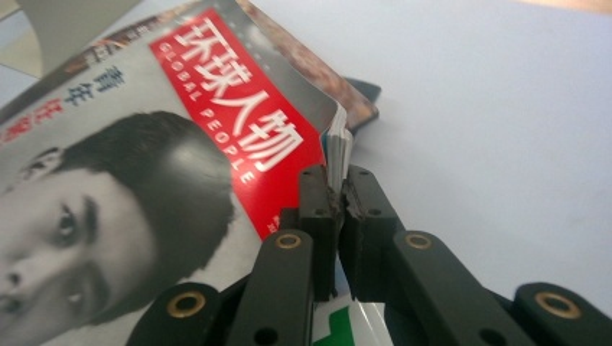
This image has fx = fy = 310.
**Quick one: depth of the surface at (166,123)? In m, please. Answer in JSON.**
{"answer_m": 0.18}

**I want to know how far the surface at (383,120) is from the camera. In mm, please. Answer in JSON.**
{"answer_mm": 205}

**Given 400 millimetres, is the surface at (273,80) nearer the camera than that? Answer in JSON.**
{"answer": true}

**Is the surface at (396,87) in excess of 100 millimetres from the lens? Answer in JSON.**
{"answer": true}

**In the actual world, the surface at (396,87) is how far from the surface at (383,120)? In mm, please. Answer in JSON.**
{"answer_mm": 32}

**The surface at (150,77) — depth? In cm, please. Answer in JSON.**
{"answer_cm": 21}

